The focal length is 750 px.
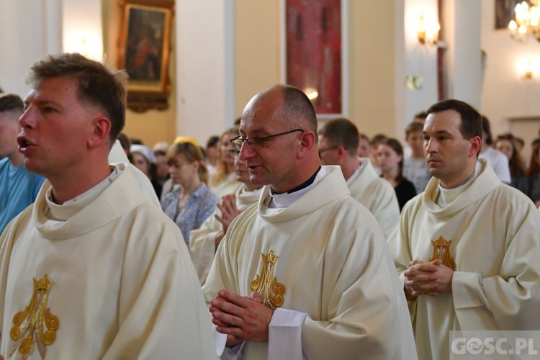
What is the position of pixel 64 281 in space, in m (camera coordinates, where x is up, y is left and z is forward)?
(-0.33, 0.68, 2.48)

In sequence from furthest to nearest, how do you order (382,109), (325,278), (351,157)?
(382,109), (351,157), (325,278)

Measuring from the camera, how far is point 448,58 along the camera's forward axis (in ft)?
46.9

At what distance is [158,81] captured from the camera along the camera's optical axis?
15.0m

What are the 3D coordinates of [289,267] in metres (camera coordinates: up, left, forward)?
(-0.38, -0.09, 3.25)

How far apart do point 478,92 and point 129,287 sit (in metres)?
13.5

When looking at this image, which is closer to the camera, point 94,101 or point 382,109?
point 94,101

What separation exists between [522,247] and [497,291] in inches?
10.8

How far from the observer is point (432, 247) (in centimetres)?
443

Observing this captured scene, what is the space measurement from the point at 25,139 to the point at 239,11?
10.2 m

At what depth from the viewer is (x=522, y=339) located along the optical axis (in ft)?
13.6

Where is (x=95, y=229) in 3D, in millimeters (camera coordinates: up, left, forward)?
(-163, 579, 2492)

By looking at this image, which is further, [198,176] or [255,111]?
[198,176]

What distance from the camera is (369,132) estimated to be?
13180 millimetres

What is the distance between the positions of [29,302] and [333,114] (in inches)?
424

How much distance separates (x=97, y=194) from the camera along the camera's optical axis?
8.27ft

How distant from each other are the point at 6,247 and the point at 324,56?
35.0ft

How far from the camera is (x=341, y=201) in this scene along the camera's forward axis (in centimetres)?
329

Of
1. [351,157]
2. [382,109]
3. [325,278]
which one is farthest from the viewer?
[382,109]

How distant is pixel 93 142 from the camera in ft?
8.28

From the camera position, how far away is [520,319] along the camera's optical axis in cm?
412

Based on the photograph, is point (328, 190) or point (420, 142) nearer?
point (328, 190)

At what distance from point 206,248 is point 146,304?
3.32 meters
